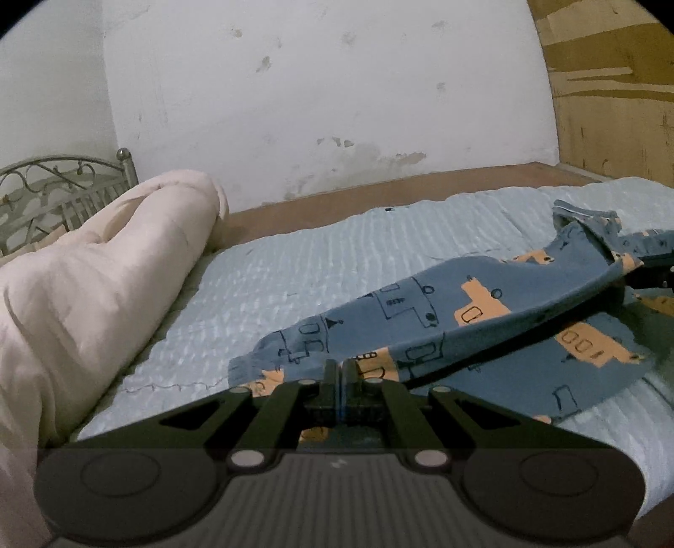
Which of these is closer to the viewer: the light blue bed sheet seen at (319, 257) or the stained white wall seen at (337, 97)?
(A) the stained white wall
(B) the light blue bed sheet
B

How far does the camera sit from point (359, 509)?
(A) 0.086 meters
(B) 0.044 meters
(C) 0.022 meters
B

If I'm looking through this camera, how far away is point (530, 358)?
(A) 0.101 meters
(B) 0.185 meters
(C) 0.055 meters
B

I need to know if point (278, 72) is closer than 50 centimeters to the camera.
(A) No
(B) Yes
A

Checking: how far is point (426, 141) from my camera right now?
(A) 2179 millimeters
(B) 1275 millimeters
B

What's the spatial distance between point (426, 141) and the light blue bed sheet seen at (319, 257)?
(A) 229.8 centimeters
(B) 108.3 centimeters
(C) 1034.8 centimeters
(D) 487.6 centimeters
B

